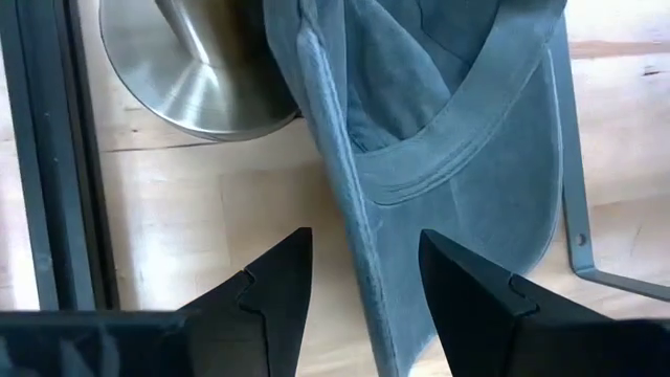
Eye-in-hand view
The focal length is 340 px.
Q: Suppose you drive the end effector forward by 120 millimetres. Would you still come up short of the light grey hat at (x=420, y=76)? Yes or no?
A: No.
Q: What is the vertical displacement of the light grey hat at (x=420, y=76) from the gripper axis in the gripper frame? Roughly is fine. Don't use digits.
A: Up fifty-one millimetres.
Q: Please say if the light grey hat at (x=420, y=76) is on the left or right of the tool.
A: Right.
